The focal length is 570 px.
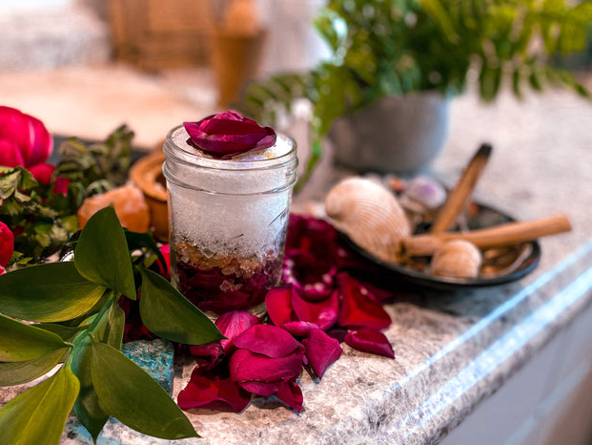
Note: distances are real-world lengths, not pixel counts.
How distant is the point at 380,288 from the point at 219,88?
2.22 feet

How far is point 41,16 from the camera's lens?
3.66 ft

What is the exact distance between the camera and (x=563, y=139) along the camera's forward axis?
3.60 feet

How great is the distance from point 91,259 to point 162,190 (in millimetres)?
172

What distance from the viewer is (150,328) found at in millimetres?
364

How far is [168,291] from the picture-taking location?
1.17ft

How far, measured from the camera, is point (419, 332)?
48cm

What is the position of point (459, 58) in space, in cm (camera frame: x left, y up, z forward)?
(-20, 20, 70)

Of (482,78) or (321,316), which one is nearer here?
(321,316)

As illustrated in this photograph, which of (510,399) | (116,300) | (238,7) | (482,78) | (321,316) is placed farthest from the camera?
(238,7)

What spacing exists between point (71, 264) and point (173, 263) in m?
0.08

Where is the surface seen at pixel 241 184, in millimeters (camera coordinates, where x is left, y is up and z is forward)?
(35, 25, 367)

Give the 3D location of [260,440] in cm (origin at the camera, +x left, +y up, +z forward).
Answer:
(2, -14, 36)

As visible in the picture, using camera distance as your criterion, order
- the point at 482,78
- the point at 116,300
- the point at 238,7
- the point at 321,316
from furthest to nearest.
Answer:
the point at 238,7, the point at 482,78, the point at 321,316, the point at 116,300

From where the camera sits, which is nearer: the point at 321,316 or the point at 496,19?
the point at 321,316

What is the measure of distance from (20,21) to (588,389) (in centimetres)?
122

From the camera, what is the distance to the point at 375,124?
2.43 ft

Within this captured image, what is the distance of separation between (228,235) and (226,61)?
2.39 feet

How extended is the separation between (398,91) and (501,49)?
0.13m

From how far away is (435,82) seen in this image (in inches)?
29.5

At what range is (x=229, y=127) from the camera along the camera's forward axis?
1.20 ft

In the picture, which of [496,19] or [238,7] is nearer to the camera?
[496,19]

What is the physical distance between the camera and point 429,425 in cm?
41
